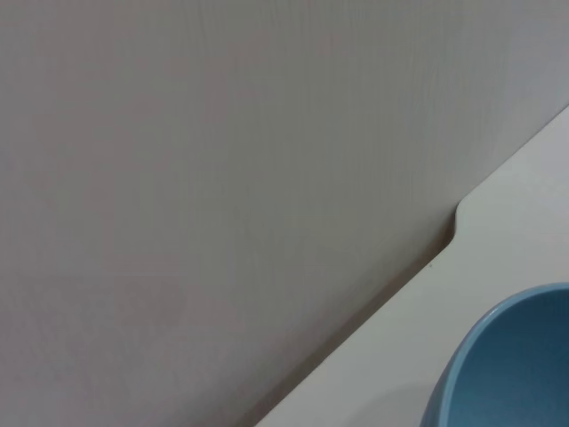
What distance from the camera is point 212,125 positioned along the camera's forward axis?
26.3cm

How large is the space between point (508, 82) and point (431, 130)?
4.32 inches

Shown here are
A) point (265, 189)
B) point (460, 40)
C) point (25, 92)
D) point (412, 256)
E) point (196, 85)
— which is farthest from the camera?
point (412, 256)

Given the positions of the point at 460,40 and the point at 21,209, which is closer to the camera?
the point at 21,209

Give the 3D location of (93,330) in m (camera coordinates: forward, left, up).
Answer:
(0.267, 0.090, -0.056)

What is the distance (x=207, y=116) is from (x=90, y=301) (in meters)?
0.104

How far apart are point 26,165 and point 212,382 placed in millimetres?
200

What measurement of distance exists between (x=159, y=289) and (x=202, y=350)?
65mm

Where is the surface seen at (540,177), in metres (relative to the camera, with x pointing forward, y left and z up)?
(0.515, -0.246, 0.036)

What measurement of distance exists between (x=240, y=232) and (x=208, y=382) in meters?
0.108

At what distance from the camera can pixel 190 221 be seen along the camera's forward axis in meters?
0.280

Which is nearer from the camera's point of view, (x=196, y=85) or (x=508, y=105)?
(x=196, y=85)

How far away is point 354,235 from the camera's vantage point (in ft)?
1.307

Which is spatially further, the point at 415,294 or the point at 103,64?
the point at 415,294

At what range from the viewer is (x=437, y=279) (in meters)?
0.436

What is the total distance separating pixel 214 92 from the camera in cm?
25.6

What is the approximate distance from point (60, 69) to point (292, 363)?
282 mm

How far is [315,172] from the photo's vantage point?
0.334m

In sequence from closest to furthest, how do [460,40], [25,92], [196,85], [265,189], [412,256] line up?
1. [25,92]
2. [196,85]
3. [265,189]
4. [460,40]
5. [412,256]

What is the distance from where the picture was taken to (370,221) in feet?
1.332

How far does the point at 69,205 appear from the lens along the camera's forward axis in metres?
0.230

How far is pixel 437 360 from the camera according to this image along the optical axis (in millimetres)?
380

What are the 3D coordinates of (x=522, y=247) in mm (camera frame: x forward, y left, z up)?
(450, -201, -26)
